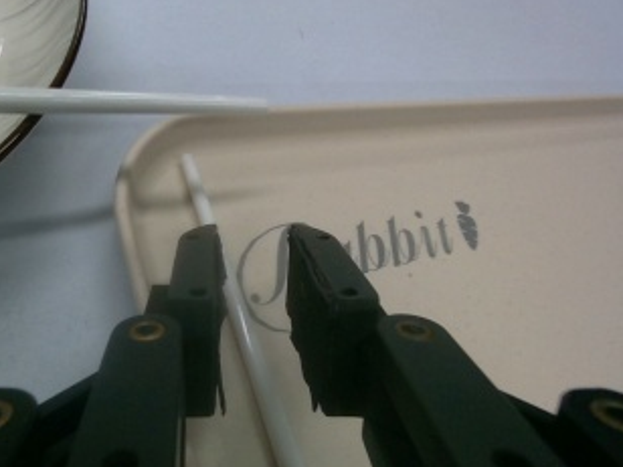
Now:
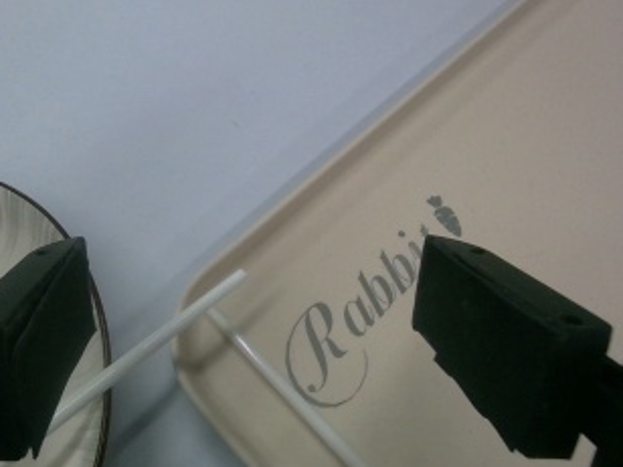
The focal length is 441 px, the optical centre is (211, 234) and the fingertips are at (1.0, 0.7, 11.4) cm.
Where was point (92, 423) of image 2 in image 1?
out of view
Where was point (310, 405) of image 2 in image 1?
[245, 313]
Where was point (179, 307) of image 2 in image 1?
[156, 129]
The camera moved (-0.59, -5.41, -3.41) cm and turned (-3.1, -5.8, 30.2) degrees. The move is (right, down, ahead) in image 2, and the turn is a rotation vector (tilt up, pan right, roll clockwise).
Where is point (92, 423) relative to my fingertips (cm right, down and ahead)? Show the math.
Same point in image 1: out of view, so can't triangulate
Depth by eye: about 12.9 cm
Right of the camera = (x - centre x) * depth / focal length = (92 - 211) * 12.9 / 441 = -3.5 cm
Down from the camera = (y - centre y) * depth / focal length = (423 - 234) * 12.9 / 441 = 5.5 cm
Offset = (right, down, depth) - fingertips = (-3.5, 5.5, 12.9) - (1.0, 0.7, 11.4) = (-4.5, 4.8, 1.5) cm
If I closed now, would that point be between the fingertips? no
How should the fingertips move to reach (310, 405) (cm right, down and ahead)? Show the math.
Same point in image 1: (245, 313)
Lens distortion: small
With the camera's turn undone = (245, 313) rotated by (3.1, 5.8, -30.2) degrees = (318, 251)
Parallax in y = 251 - 405 = -154 px
Pixels from centre = 251 - 234 = 17 px
Depth = (focal length * move down - pixels from centre * move ahead) / parallax = (441 * (-5.41) - 17 * (-3.41)) / (-154) = (-2385.81 - (-57.97)) / (-154) = -2327.84 / (-154) = 15.1 cm
Right of the camera = (x - centre x) * depth / focal length = (310 - 211) * 15.1 / 441 = 3.4 cm
Down from the camera = (y - centre y) * depth / focal length = (405 - 234) * 15.1 / 441 = 5.9 cm
Offset = (right, down, depth) - fingertips = (3.4, 5.9, 15.1) - (1.0, 0.7, 11.4) = (2.4, 5.2, 3.7) cm
If I closed now, would that point be between the fingertips? no
